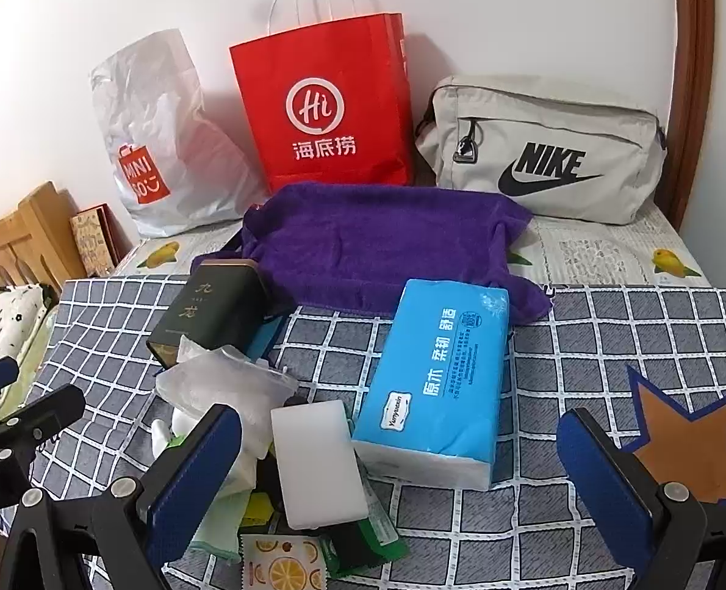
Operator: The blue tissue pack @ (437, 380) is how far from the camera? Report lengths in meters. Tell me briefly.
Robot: The estimated depth of the blue tissue pack @ (437, 380) from the camera is 0.236m.
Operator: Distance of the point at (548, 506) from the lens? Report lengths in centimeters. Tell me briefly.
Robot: From the viewpoint of this photo, the point at (548, 506) is 20.0cm away.
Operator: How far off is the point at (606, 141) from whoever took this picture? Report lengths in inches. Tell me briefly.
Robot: Along the camera's viewing axis, the point at (606, 141) is 15.4in out.
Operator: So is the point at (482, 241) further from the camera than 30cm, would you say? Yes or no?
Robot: Yes.
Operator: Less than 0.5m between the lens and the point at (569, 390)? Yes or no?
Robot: Yes.
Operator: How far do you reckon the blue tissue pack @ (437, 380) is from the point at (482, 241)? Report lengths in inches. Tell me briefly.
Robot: Measured point to point, the blue tissue pack @ (437, 380) and the point at (482, 241) are 9.3in apart.
